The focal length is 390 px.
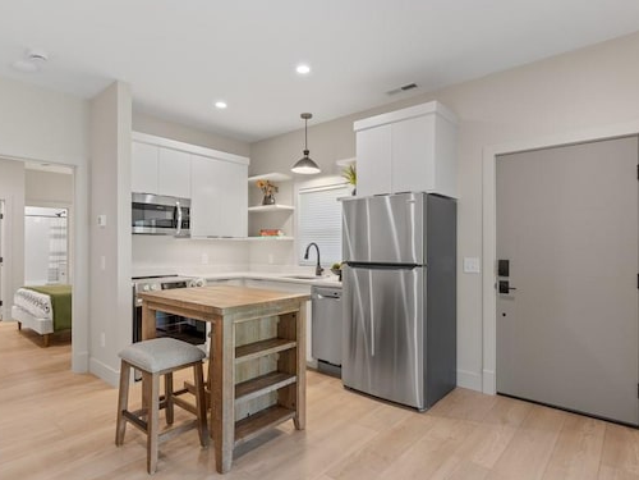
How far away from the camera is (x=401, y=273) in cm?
310

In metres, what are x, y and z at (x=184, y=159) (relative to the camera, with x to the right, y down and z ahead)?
(-1.54, -0.92, 4.41)

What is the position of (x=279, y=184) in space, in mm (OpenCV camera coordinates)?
(-545, -739, 5223)

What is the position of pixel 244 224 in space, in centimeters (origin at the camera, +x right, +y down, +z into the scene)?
(-99, -20, 513)

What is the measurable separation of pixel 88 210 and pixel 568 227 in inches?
171

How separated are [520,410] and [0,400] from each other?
4216 millimetres

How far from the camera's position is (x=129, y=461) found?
226cm

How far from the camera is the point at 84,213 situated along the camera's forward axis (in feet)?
12.7

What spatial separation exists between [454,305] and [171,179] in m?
3.20

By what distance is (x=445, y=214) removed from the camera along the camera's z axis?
3344 millimetres

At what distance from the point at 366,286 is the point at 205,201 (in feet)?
7.79

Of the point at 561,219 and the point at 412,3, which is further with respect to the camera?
the point at 561,219

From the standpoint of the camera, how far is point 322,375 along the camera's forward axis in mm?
3895

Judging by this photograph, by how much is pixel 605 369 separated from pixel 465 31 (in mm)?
2600

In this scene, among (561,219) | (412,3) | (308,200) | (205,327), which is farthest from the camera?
(308,200)

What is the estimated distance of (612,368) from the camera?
2829 millimetres

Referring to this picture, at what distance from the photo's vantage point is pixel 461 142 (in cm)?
353

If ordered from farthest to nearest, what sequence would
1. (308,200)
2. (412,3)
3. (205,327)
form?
1. (308,200)
2. (205,327)
3. (412,3)

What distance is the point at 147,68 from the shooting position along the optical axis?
10.7 ft

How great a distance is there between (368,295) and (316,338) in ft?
3.10

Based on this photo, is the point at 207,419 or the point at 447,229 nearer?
the point at 207,419

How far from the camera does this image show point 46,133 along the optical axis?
364 cm
